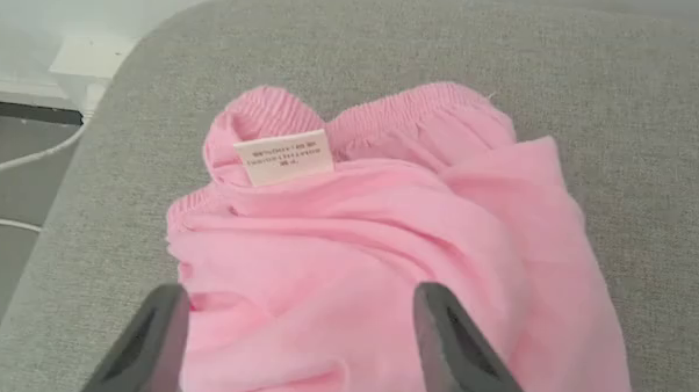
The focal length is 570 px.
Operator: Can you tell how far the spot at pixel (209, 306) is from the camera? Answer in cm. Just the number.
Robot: 19.6
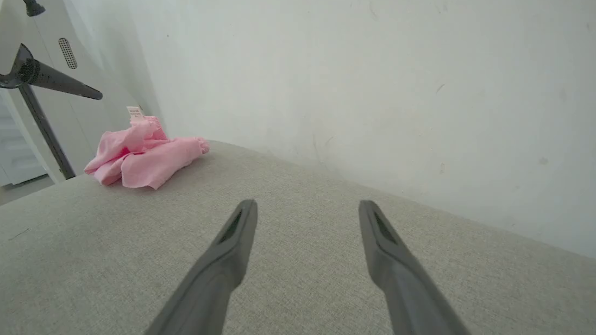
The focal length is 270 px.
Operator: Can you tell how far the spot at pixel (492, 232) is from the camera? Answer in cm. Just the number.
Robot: 25.3
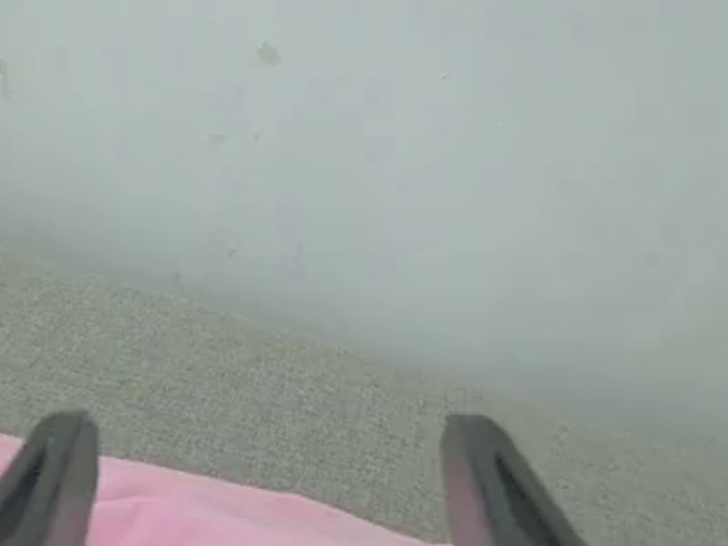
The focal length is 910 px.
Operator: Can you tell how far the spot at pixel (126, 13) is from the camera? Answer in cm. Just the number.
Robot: 39.6
